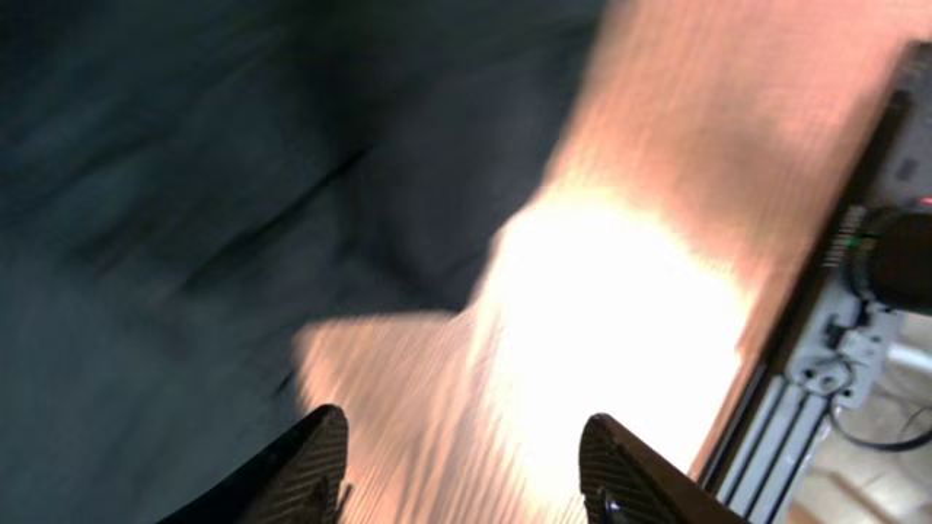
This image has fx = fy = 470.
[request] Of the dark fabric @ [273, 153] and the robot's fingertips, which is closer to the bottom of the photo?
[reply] the robot's fingertips
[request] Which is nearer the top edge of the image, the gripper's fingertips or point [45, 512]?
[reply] the gripper's fingertips
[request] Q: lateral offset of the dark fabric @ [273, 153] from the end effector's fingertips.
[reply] 106 millimeters left
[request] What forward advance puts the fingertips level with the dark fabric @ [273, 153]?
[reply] 186 millimeters
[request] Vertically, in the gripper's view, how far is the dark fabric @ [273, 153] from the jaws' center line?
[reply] 13 millimeters up
